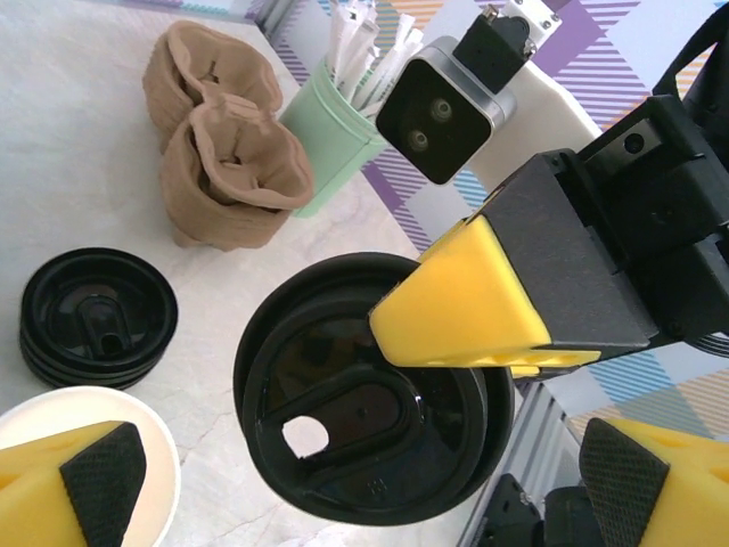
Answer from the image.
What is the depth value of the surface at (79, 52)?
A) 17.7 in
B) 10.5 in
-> A
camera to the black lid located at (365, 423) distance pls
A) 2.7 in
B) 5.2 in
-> B
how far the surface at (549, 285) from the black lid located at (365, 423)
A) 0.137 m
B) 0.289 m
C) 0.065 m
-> C
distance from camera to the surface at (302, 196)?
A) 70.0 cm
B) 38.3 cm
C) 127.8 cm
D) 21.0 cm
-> B
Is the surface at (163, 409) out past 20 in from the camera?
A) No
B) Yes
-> A
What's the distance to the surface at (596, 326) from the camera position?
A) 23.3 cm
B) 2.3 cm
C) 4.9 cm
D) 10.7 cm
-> D
